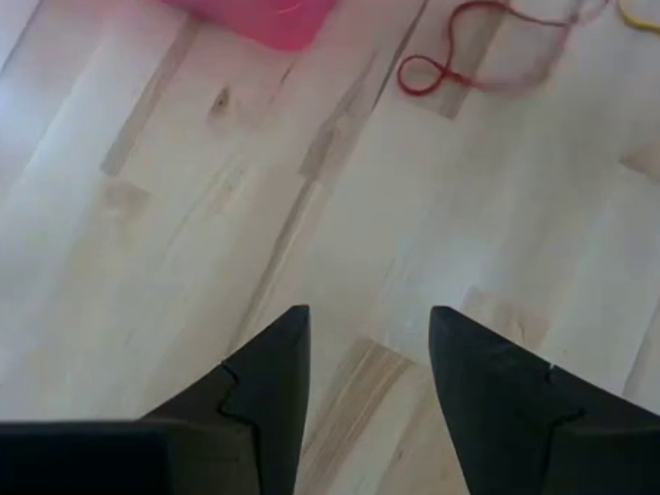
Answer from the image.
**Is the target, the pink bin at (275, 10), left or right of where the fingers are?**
left

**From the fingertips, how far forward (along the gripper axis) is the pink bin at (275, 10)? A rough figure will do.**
about 17 cm

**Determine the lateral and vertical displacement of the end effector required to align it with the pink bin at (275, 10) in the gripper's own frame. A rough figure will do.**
left 4 cm, then up 9 cm

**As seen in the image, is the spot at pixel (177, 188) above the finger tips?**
yes

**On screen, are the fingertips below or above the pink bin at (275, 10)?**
below

